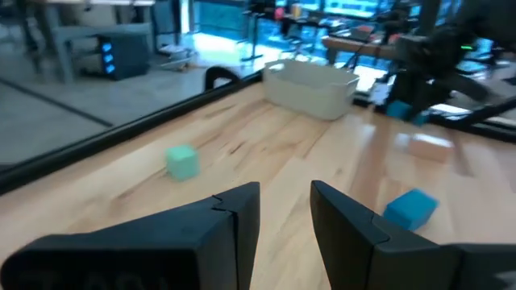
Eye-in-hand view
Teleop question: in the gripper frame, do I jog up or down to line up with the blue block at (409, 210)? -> For pointing at the blue block at (409, 210), the required vertical shift in the gripper's own frame is down.
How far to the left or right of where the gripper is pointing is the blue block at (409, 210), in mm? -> About 146 millimetres right.
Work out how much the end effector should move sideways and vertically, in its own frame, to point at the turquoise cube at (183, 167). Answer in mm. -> The gripper should go 107 millimetres left and 79 millimetres down.
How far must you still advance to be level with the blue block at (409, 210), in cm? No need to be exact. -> Close to 14 centimetres.
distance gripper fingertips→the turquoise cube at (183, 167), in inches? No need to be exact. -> Something like 9 inches.
